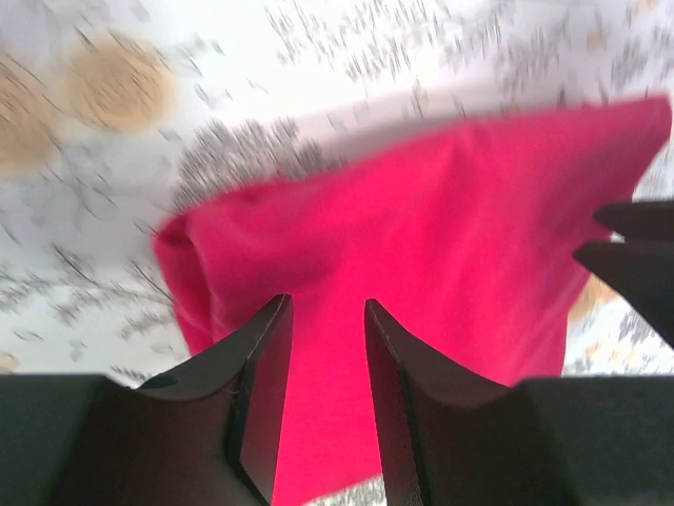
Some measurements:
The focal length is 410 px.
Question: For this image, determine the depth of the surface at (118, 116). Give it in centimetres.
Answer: 14.0 centimetres.

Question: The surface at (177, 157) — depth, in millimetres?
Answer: 154 millimetres.

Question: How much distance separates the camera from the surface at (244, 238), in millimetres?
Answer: 144 millimetres.

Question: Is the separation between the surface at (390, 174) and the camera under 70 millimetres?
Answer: No.

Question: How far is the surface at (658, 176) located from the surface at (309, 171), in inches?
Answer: 10.3 inches.

